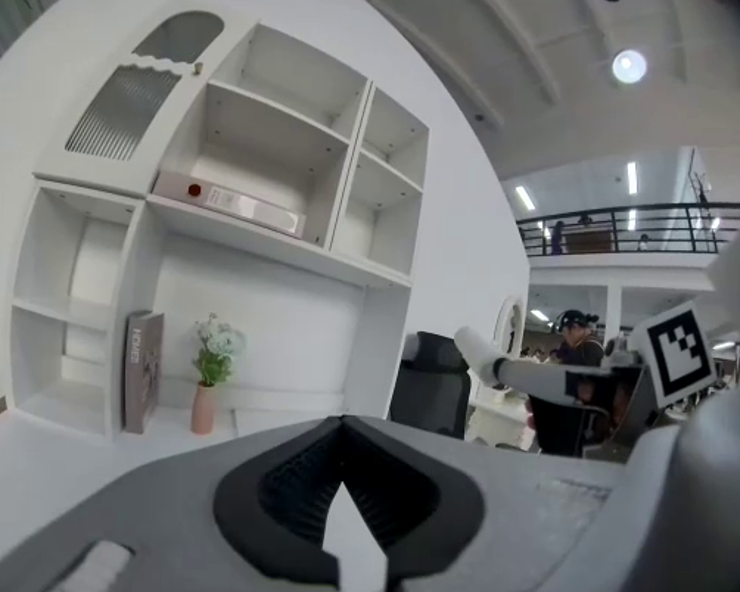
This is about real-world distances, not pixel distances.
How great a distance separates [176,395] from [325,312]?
55.8cm

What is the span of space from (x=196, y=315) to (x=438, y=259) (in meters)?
1.092

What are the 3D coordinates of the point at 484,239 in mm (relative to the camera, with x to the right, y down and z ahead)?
(816, -407, 1501)

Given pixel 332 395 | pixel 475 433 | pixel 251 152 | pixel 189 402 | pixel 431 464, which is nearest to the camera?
pixel 431 464

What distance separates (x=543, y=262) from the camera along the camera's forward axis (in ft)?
11.814

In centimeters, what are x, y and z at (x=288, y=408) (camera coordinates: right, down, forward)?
(-27.9, 39.3, 68.2)

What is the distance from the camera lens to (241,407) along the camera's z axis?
1.936ft

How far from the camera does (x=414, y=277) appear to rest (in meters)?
0.694

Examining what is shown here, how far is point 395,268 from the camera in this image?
739 mm

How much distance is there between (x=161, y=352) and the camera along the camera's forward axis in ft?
1.527

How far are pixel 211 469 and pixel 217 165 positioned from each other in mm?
802

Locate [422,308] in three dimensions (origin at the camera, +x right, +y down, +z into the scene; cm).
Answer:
(25.6, 6.0, 107.8)

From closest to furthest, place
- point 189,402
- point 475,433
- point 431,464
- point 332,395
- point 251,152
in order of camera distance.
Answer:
point 431,464 < point 189,402 < point 251,152 < point 332,395 < point 475,433

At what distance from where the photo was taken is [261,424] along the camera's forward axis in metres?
0.539

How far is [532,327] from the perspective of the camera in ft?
18.644

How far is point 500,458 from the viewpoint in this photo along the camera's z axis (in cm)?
6.3

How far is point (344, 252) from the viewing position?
1.792ft

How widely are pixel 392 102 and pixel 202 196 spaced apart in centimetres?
71.4

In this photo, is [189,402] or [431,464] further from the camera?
[189,402]

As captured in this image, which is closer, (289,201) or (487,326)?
(289,201)

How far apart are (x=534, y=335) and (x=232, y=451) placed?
7360mm

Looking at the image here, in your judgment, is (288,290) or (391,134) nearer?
(288,290)

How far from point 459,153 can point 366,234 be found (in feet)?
3.469
